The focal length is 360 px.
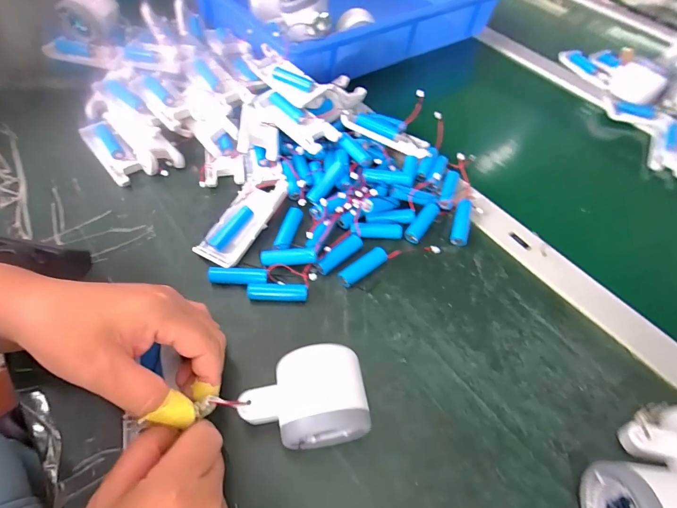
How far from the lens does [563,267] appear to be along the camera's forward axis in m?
0.361

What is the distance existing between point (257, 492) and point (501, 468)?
0.173 m

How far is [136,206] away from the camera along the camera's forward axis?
1.198ft

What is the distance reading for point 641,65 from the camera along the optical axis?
1.715 ft

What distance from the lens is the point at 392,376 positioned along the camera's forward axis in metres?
0.293

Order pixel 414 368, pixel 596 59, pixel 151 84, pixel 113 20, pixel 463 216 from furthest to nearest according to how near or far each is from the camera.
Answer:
1. pixel 596 59
2. pixel 113 20
3. pixel 151 84
4. pixel 463 216
5. pixel 414 368

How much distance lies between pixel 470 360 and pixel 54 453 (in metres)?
0.311

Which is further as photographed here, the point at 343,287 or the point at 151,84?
the point at 151,84

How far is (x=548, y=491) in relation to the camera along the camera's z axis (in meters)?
0.255

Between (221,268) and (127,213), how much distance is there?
0.123 m

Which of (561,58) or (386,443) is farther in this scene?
(561,58)

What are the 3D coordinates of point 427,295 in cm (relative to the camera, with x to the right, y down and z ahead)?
(8.4, 3.9, 33.9)

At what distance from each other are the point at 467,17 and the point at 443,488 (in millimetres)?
626

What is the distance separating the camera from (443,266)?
35.7 cm

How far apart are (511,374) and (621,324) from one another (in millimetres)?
126

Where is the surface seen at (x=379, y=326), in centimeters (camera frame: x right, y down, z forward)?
(3.6, 6.4, 31.6)

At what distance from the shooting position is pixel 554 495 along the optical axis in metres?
0.254

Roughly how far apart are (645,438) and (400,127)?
1.174 feet

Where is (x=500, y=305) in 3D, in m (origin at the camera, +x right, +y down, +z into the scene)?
(0.150, 0.048, 0.337)

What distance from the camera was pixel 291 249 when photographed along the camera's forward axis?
33.0 centimetres

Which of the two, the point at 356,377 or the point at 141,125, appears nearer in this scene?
the point at 356,377

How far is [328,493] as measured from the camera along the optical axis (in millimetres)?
247

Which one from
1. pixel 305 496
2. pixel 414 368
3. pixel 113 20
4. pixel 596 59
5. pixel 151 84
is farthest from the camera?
pixel 596 59
